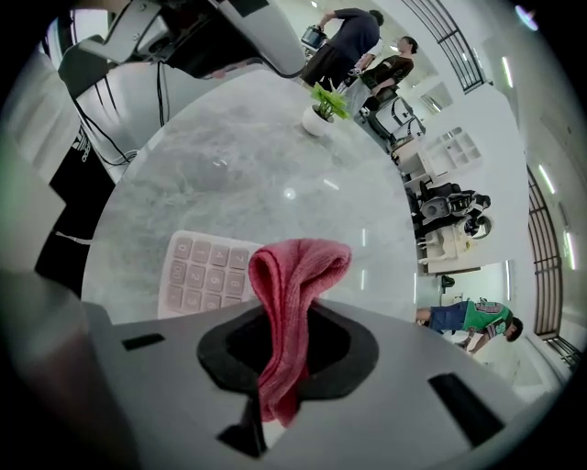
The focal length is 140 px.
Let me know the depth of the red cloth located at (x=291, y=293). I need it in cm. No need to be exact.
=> The distance between the camera and the red cloth located at (x=291, y=293) comes out to 8 cm.
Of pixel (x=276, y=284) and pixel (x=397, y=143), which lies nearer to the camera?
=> From the camera's viewpoint, the closer of pixel (x=276, y=284) and pixel (x=397, y=143) is pixel (x=276, y=284).
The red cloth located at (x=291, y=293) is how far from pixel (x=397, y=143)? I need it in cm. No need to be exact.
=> A string stretched from pixel (x=397, y=143) to the red cloth located at (x=291, y=293) would measure 399 cm.
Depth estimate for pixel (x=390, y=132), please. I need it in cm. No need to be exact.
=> The distance between the lens and pixel (x=390, y=132) is 242 cm.
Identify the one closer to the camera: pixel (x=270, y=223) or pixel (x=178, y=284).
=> When pixel (x=270, y=223) and pixel (x=178, y=284) are compared by distance to the camera, the closer is pixel (x=178, y=284).
